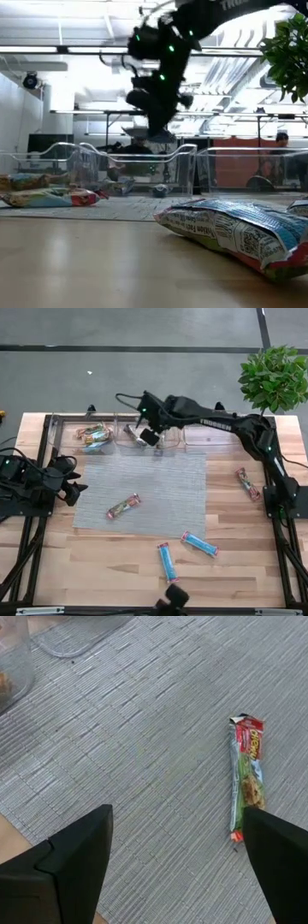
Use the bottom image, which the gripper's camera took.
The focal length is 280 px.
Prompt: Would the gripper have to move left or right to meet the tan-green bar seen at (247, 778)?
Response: Right.

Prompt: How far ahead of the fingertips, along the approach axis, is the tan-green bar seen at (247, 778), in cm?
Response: Roughly 17.0 centimetres.

